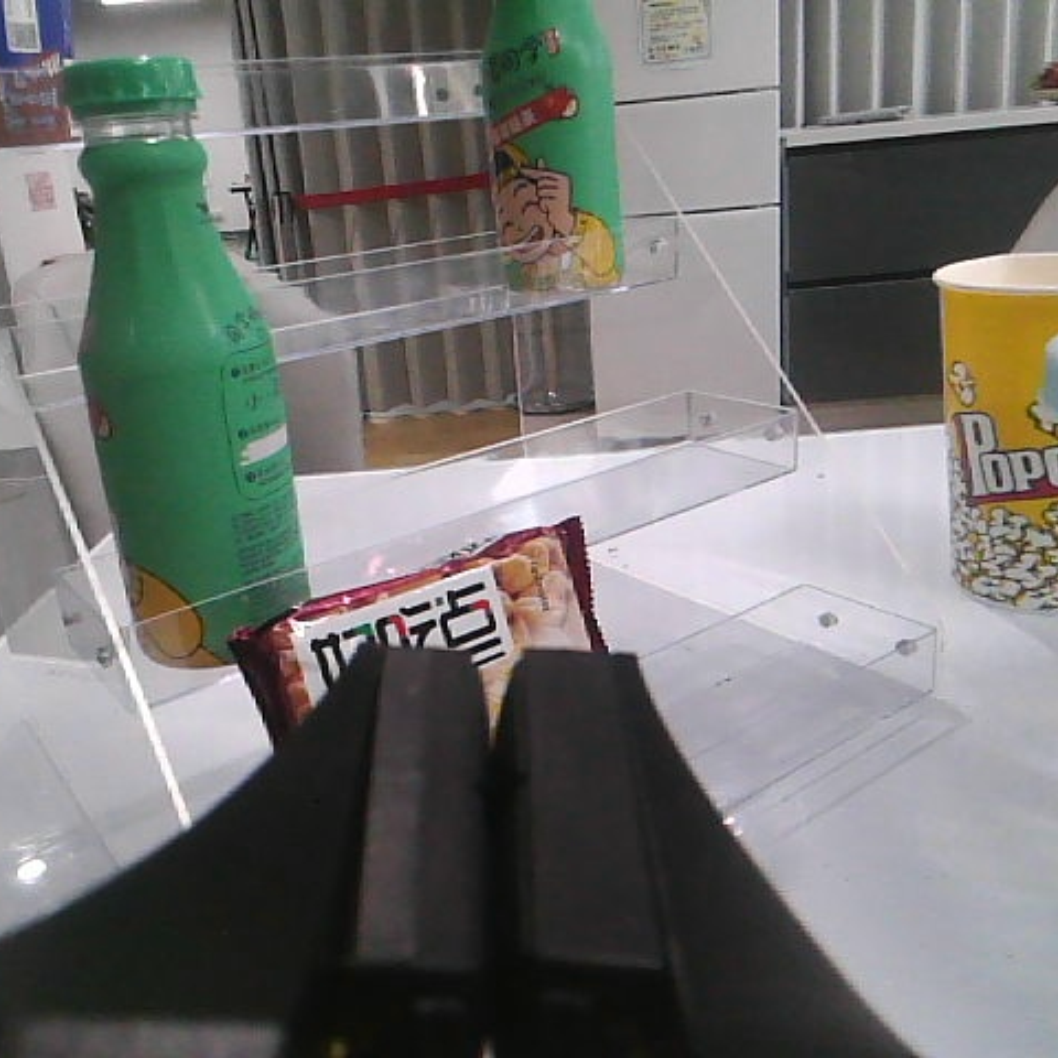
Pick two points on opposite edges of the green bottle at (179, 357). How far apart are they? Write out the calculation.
Real size ≈ 6.4 cm
Opposite edges: (82, 377), (273, 339)
Size in the image = √((273 - 82)² + (377 - 339)²) = 195 px
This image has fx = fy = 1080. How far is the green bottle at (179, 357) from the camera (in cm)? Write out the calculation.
Distance = focal length · real size / size in the image = 1080 · 6.4 / 195 = 35.4 cm
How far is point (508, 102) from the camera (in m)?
0.527
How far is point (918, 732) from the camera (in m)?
0.489
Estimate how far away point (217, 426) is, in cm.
36.5
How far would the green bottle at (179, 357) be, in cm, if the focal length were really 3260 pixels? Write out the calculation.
Distance = focal length · real size / size in the image = 3260 · 6.4 / 195 = 107.0 cm
